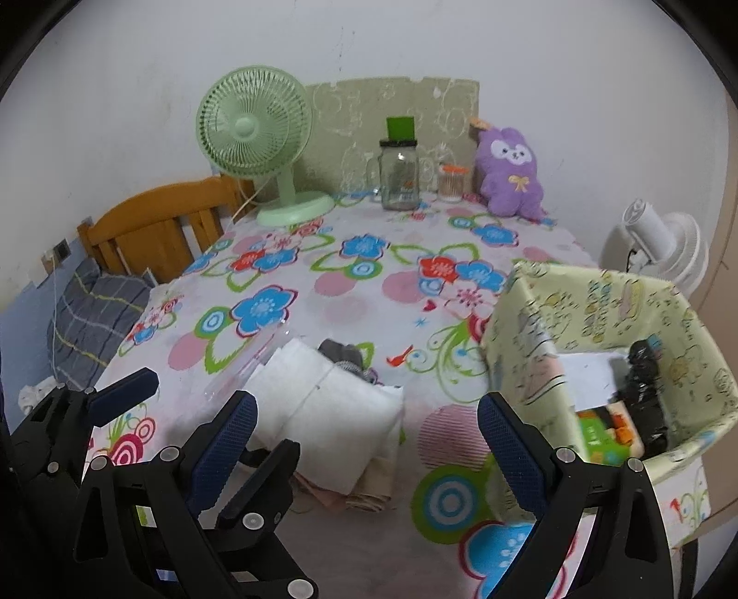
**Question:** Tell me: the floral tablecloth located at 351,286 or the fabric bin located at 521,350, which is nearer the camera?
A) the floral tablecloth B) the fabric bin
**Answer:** B

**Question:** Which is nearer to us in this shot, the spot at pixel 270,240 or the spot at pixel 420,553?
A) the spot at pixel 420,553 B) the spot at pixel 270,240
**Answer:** A

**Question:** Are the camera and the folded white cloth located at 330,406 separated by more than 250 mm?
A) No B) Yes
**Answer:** A

